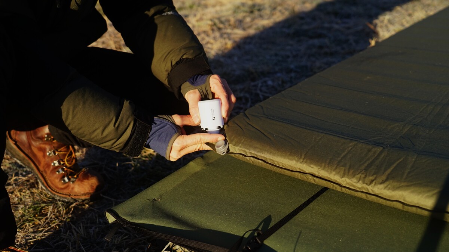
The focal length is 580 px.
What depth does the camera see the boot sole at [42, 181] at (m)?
1.38
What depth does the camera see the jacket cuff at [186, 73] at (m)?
1.32
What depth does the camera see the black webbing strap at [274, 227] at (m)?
1.08
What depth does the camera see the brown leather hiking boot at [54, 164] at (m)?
1.37
